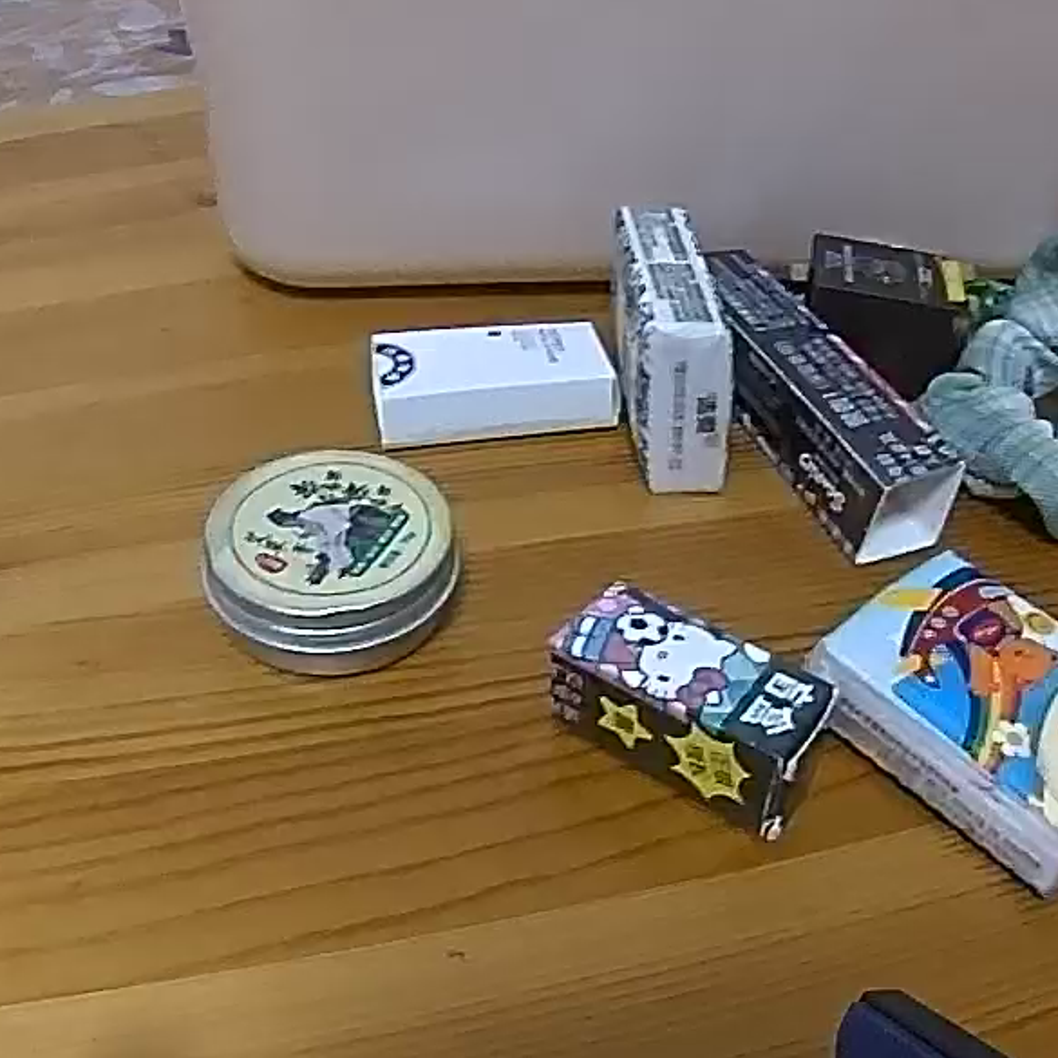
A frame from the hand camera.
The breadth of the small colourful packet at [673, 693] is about 3.0 cm.
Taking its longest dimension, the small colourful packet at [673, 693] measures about 5.3 cm.
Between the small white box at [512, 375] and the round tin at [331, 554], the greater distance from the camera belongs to the small white box.
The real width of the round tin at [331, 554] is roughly 5.2 cm.
